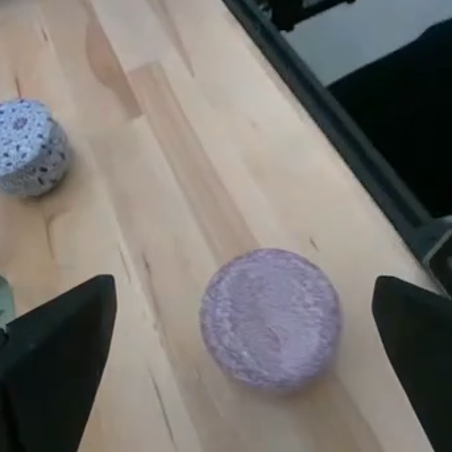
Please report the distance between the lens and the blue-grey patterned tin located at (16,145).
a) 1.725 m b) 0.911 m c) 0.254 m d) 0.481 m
c)

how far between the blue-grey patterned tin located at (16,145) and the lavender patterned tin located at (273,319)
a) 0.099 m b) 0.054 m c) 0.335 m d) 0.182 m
d)

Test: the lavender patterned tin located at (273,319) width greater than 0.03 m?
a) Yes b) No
a)

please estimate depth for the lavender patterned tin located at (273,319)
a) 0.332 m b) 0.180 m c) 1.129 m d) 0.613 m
b)

